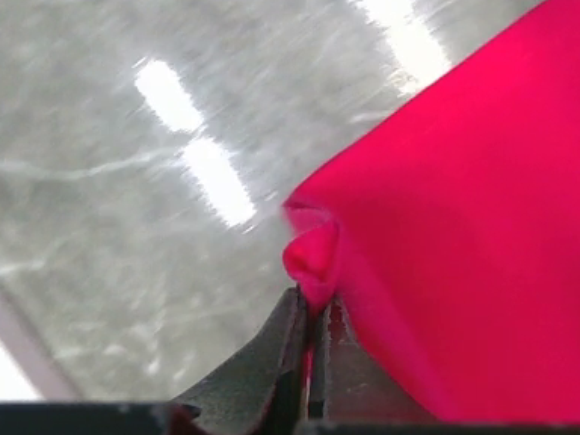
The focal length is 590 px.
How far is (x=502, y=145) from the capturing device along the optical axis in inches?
8.92

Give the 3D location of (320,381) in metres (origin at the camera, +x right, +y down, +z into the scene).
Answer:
(0.005, 0.025, 0.091)

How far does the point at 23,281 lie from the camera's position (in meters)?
0.268

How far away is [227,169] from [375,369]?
164mm

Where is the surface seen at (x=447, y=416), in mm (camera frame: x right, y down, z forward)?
(67, 85, 245)

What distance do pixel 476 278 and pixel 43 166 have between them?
0.612 feet

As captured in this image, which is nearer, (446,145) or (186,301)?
(446,145)

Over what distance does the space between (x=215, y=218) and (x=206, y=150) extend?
28mm

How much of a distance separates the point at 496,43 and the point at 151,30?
13.5 centimetres

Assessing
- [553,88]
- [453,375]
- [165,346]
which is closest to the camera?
[553,88]

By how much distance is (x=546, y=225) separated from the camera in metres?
0.229

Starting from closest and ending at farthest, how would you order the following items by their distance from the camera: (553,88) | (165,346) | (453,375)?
1. (553,88)
2. (453,375)
3. (165,346)

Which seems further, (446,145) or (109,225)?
(109,225)

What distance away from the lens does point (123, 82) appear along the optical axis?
24.7cm

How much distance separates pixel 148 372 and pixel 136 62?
13.3 centimetres

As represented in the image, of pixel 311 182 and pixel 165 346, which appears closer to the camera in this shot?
pixel 311 182

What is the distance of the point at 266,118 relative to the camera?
0.241 meters

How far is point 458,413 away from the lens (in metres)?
0.245

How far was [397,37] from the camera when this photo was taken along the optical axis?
0.229 meters

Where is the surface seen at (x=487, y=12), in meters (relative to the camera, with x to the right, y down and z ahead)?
(0.075, -0.078, 0.222)

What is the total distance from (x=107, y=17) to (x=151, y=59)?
0.024 meters

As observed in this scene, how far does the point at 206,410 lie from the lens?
3.03 inches

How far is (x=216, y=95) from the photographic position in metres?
0.243
